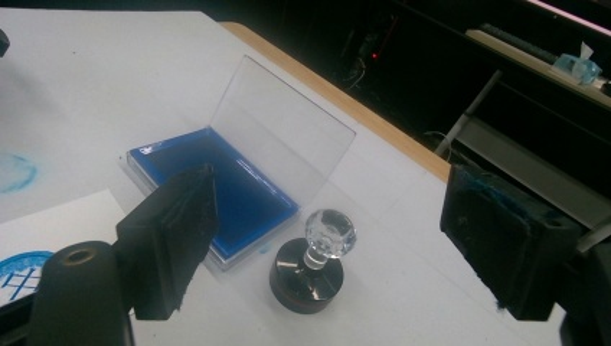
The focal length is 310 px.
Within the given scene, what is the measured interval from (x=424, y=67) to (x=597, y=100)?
984 millimetres

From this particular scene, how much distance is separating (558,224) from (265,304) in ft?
0.636

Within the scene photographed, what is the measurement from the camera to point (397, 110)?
77.88 inches

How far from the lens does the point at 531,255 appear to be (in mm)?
67

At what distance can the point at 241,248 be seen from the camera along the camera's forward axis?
0.763 feet

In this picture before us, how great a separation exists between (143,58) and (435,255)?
16.95 inches

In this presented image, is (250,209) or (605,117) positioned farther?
(605,117)

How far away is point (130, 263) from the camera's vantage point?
0.065m

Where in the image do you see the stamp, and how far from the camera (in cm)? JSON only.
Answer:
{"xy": [310, 268], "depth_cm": 22.0}

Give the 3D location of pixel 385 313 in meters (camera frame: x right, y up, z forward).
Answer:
(0.064, -0.110, 0.246)

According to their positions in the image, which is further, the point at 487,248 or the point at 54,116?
the point at 54,116

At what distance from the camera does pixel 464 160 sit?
1678mm

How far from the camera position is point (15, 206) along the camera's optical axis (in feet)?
0.713

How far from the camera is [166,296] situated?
6.9cm

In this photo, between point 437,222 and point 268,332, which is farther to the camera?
point 437,222

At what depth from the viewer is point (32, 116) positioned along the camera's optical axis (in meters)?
0.283

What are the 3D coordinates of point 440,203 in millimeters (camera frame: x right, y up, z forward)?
(166, -37, 380)
